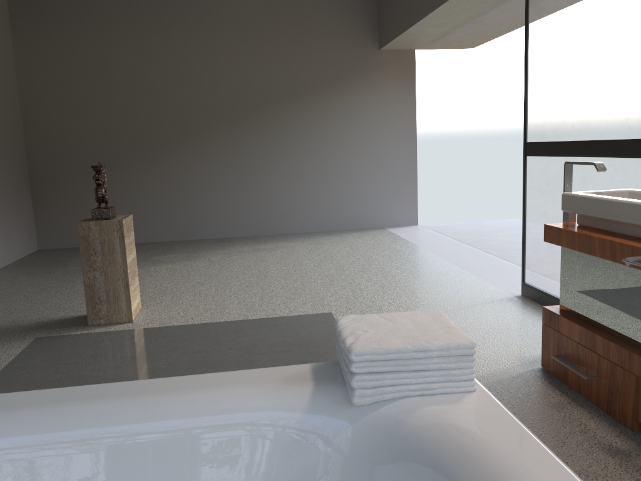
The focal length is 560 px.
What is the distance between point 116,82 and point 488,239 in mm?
4814

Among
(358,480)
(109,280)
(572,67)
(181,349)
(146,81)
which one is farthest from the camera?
(146,81)

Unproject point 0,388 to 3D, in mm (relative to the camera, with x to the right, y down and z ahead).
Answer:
(-1584, 760, 2746)

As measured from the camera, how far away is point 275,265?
17.6 feet

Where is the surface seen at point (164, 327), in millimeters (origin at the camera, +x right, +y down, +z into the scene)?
(-1011, 601, 3593)

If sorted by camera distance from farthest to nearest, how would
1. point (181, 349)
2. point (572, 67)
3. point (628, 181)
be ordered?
point (572, 67) > point (628, 181) > point (181, 349)

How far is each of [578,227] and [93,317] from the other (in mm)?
2984

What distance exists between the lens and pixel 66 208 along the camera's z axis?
691 centimetres

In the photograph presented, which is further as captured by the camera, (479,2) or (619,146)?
(479,2)

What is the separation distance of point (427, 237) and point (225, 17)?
3.65 m

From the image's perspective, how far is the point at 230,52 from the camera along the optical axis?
6919mm

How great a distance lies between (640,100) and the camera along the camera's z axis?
15.4ft

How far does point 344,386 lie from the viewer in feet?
4.65

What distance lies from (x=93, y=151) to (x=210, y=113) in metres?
1.51

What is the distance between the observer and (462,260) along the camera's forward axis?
524cm

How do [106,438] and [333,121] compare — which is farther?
[333,121]

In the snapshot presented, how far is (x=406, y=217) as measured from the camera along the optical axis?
7.56 metres

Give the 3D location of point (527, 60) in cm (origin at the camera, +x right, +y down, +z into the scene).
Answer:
(138, -117, 371)

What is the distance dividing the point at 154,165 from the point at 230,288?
10.1 ft

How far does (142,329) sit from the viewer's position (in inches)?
141

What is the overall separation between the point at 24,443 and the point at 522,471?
1.11m

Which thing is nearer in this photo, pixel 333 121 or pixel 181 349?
pixel 181 349

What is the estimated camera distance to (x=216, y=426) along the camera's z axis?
137cm
